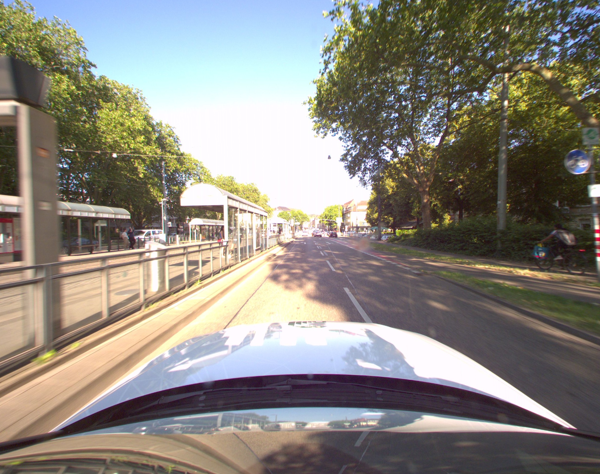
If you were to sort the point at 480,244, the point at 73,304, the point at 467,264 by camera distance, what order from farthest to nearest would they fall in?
1. the point at 480,244
2. the point at 467,264
3. the point at 73,304

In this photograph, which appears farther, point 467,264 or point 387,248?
point 387,248

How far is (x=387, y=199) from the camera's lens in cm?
4899

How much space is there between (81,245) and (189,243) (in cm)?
1289

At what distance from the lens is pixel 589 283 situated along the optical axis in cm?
572

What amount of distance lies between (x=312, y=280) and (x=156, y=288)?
4197 mm

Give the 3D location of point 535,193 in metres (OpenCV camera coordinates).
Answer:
(20.81, -3.76, 20.15)

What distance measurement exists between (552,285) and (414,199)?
19.8m

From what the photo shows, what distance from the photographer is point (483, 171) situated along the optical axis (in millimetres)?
19198

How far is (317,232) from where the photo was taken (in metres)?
59.7

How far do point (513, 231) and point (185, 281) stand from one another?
13.4 metres

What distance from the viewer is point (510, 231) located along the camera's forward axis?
1076 centimetres

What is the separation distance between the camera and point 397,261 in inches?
452

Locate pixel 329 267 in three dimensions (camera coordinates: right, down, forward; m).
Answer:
(1.26, 1.26, 9.89)

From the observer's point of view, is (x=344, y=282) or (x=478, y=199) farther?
(x=478, y=199)

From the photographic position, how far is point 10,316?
3675 mm

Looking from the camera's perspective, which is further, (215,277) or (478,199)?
(478,199)

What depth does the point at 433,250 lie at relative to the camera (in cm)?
1613

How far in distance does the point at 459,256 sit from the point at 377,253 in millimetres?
4726

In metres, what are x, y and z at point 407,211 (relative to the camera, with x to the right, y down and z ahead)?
(18.77, -4.43, 40.36)

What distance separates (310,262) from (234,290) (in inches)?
220

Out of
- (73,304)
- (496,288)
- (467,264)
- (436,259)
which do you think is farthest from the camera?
(436,259)

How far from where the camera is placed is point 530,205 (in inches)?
791
